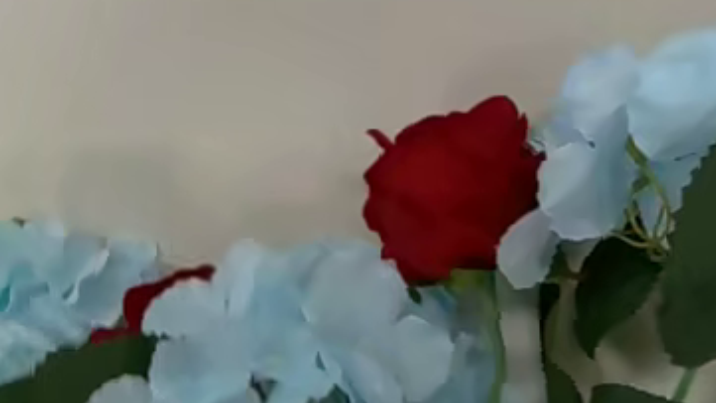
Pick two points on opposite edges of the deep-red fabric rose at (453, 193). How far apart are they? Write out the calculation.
Actual size ~ 5.8 cm
Endpoints: (432, 116), (475, 268)
Apparent size = sqrt((475 - 432)**2 + (268 - 116)**2) = 158 px
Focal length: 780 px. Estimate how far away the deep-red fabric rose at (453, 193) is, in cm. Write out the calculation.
Distance from the camera = focal length * actual size / apparent size = 780 * 5.8 / 158 = 28.6 cm
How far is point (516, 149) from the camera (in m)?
0.280
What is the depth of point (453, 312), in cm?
32.2
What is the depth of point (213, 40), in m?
0.405
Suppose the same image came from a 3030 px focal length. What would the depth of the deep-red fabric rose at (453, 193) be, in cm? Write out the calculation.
Distance from the camera = focal length * actual size / apparent size = 3030 * 5.8 / 158 = 111.2 cm
